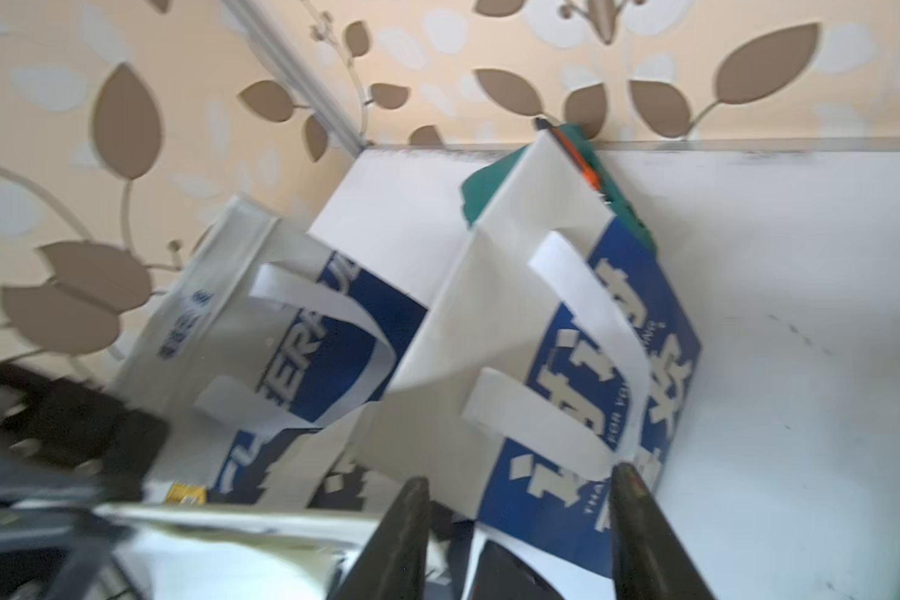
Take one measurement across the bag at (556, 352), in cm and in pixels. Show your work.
Physical size ≈ 18.6 cm
Edges: (475, 517), (621, 222)
Size in pixels = sqrt((621 - 475)^2 + (517 - 222)^2) = 329 px
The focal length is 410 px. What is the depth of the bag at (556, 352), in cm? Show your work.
Depth = focal length * physical size / size in pixels = 410 * 18.6 / 329 = 23.2 cm
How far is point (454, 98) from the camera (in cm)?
67.0
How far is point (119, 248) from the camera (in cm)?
61.0
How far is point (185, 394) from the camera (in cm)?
28.4
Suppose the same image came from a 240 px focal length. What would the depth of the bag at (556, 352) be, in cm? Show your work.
Depth = focal length * physical size / size in pixels = 240 * 18.6 / 329 = 13.6 cm
